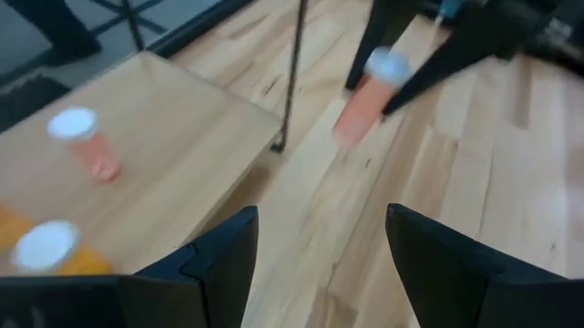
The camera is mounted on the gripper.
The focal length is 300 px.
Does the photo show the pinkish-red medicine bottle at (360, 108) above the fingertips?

yes

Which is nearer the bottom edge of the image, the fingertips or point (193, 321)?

point (193, 321)

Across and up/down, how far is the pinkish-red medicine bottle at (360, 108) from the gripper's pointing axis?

3.1 centimeters right, 2.6 centimeters up

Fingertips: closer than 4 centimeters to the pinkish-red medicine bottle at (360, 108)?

no

